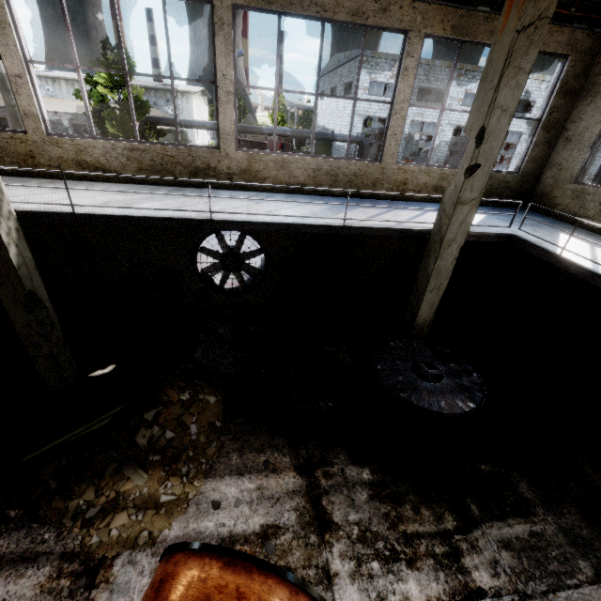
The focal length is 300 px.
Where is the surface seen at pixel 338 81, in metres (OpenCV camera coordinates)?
(3.98, -22.95, 31.45)

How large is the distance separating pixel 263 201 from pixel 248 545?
660 cm

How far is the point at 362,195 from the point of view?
8.21 meters

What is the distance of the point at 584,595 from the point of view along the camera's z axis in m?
4.56

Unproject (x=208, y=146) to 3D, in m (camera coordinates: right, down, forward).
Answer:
(-2.22, -3.68, 7.20)

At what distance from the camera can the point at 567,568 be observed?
484 centimetres

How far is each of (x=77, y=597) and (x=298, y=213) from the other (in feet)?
23.0

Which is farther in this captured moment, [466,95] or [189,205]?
[466,95]

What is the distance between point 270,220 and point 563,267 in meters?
5.54

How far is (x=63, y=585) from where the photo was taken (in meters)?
4.16

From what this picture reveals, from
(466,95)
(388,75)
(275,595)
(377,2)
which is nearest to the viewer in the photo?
(275,595)

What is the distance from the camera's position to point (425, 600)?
4.36 meters

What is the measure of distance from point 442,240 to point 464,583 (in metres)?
5.59

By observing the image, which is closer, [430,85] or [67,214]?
[67,214]

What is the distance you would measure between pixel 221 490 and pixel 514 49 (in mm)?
8386

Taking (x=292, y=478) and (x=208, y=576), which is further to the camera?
(x=292, y=478)

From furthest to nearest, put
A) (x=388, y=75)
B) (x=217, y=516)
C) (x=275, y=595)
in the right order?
(x=388, y=75)
(x=217, y=516)
(x=275, y=595)

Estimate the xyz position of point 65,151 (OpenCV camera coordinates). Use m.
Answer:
(-5.35, -3.38, 6.83)

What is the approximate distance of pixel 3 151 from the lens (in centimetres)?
669

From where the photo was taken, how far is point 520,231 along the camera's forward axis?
675cm

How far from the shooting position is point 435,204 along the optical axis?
27.8ft

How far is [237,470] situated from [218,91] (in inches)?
311

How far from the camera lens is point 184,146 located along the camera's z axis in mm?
7137
